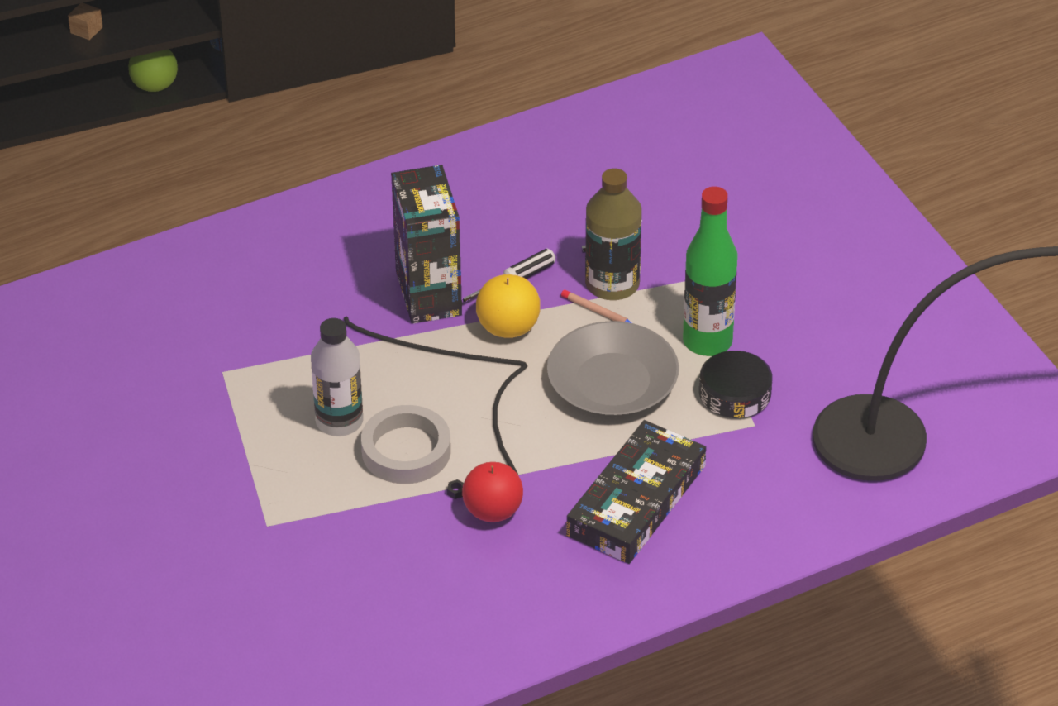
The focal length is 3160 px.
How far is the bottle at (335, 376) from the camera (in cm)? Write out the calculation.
Actual size ≈ 5.5 cm
Edge pixels: (313, 378), (360, 375)
Size in pixels = √((360 - 313)² + (378 - 375)²) = 47 px
Distance from the camera = focal length × actual size / size in pixels = 3160 × 5.5 / 47 = 369.8 cm
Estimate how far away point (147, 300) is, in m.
3.82
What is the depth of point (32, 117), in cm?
540.0
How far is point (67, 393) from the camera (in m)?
3.71
